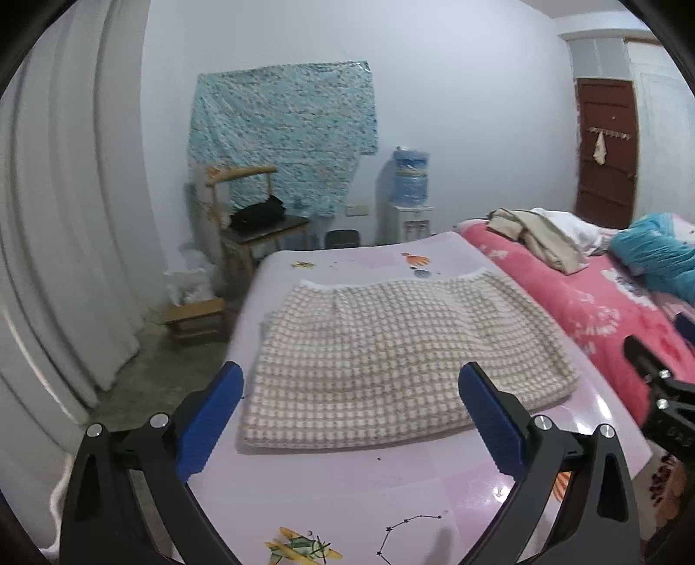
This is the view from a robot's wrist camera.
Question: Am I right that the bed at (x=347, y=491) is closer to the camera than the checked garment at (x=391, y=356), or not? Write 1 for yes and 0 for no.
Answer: 1

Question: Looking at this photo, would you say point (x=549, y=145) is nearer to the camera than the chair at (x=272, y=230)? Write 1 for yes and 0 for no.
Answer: 0

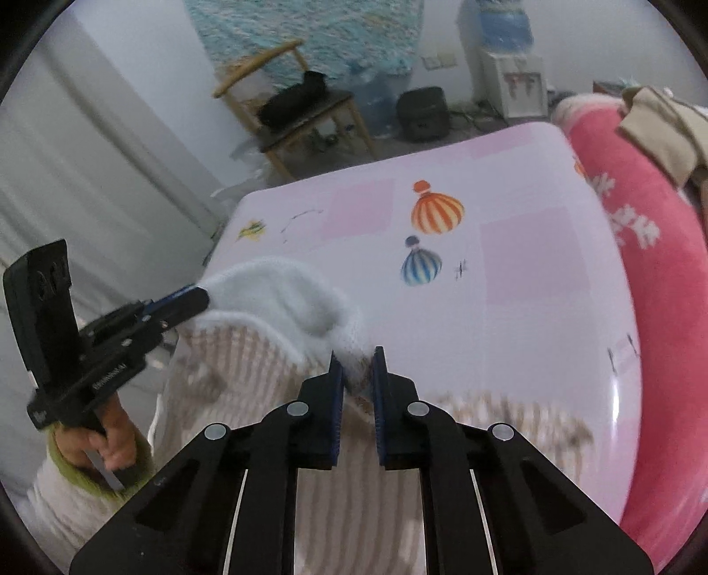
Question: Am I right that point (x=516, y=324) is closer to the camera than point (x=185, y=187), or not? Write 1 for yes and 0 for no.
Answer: 1

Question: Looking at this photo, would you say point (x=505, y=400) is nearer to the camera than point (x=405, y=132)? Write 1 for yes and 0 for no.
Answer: 1

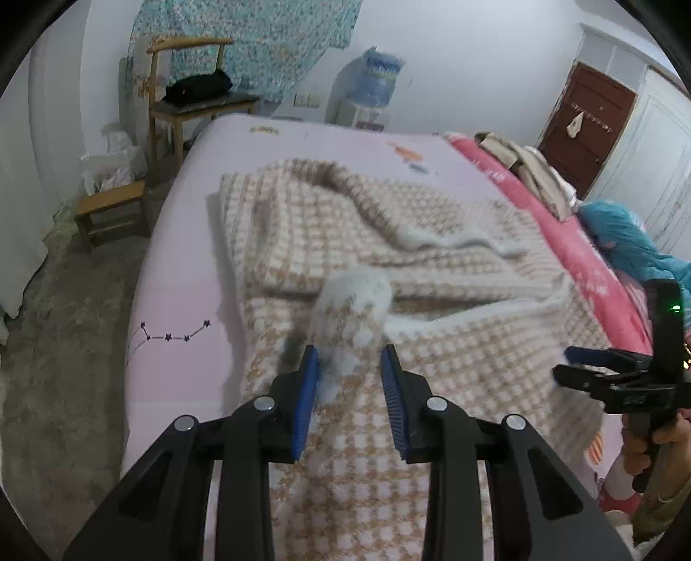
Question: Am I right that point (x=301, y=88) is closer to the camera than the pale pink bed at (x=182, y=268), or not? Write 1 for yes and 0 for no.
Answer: 0

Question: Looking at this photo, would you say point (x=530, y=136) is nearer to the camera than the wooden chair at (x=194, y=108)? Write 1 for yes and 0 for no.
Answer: 0

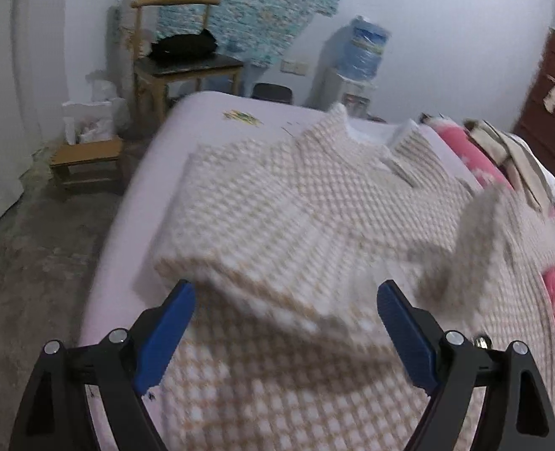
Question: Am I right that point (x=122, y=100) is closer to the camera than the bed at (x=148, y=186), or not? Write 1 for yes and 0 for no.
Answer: 0

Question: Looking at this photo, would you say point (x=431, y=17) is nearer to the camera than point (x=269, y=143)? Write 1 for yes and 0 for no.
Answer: 0

